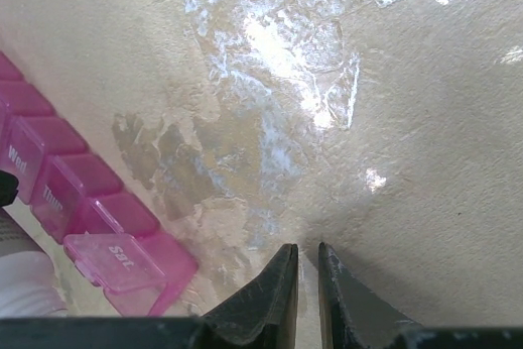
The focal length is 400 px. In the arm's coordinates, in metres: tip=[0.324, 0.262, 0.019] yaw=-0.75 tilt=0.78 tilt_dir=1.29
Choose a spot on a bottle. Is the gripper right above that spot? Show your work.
Bottle: at (16, 271)
Where the gripper would land: (315, 246)
Offset right in the picture ≈ -0.092 m
Offset up in the picture ≈ -0.005 m
Picture right, in the arm's axes = (cos(yaw), sin(yaw)) = (cos(-0.75), sin(-0.75)) = (0.732, -0.682)
Picture up, in the arm's axes = (-sin(yaw), cos(yaw)) = (0.682, 0.732)
Move = offset right * picture right + offset up * picture up = -0.092 * (0.732, -0.682) + (-0.005) * (0.682, 0.732) = (-0.071, 0.059) m
Target = tip + move = (0.324, 0.262) + (-0.071, 0.059) = (0.253, 0.321) m
Distance to move = sqrt((-0.071)^2 + 0.059^2) = 0.092 m
Lined up (within 0.02 m)? 0.092 >= 0.02, so no
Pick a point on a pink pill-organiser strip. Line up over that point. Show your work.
Pink pill-organiser strip: at (113, 238)
Where the gripper would land: (315, 246)
Offset right in the picture ≈ -0.083 m
Offset up in the picture ≈ -0.001 m
Picture right, in the arm's axes = (cos(yaw), sin(yaw)) = (cos(-0.75), sin(-0.75)) = (0.732, -0.682)
Picture up, in the arm's axes = (-sin(yaw), cos(yaw)) = (0.682, 0.732)
Move = offset right * picture right + offset up * picture up = -0.083 * (0.732, -0.682) + (-0.001) * (0.682, 0.732) = (-0.061, 0.056) m
Target = tip + move = (0.324, 0.262) + (-0.061, 0.056) = (0.263, 0.318) m
Distance to move = sqrt((-0.061)^2 + 0.056^2) = 0.083 m
Lined up to begin with (within 0.02 m)? 0.083 >= 0.02, so no
